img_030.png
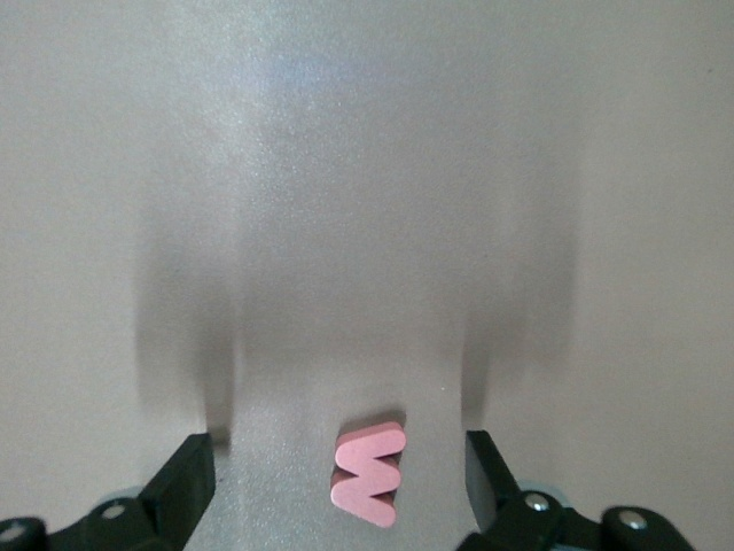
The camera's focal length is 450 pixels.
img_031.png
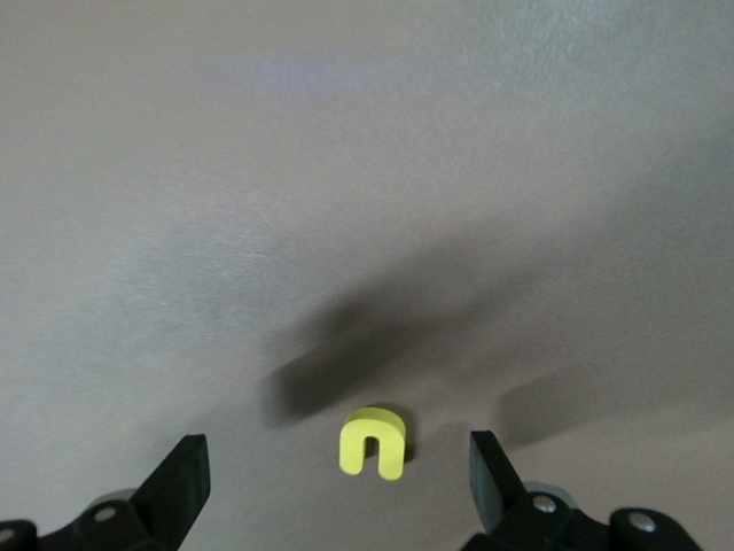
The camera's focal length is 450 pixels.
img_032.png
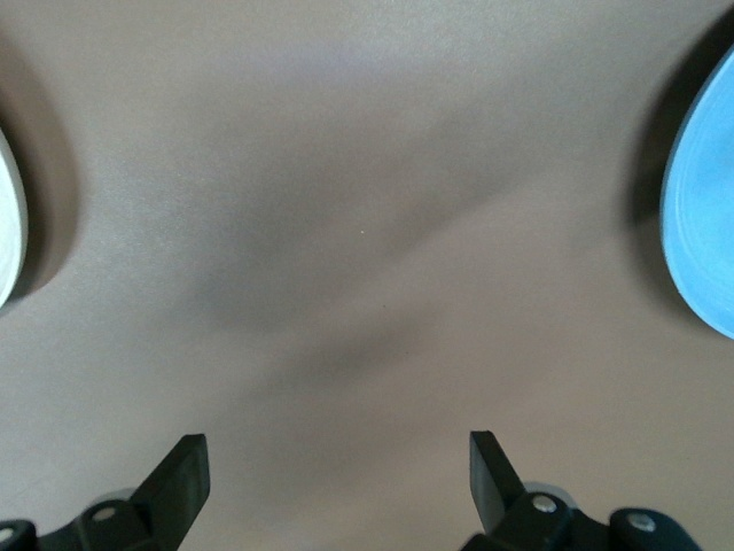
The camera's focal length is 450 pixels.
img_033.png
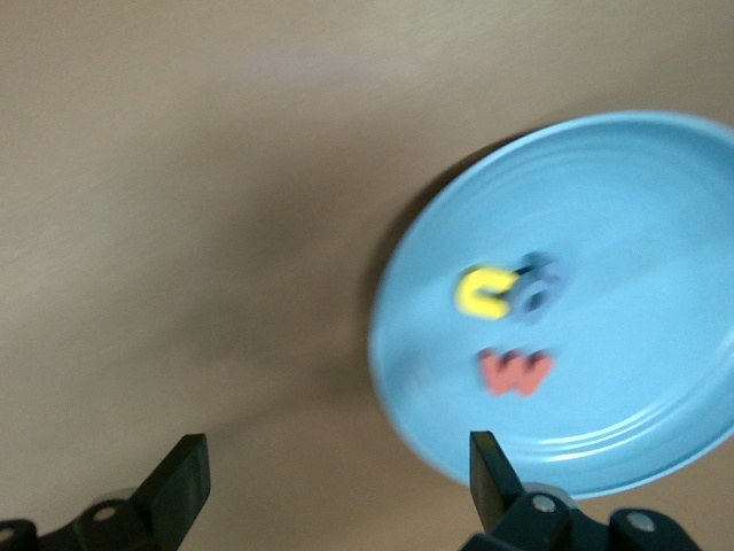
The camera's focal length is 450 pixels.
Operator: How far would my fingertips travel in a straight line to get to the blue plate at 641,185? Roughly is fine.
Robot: approx. 168 mm
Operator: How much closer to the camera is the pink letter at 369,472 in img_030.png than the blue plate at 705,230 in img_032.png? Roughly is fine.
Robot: 69 mm
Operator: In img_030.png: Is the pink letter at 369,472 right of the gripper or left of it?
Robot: right
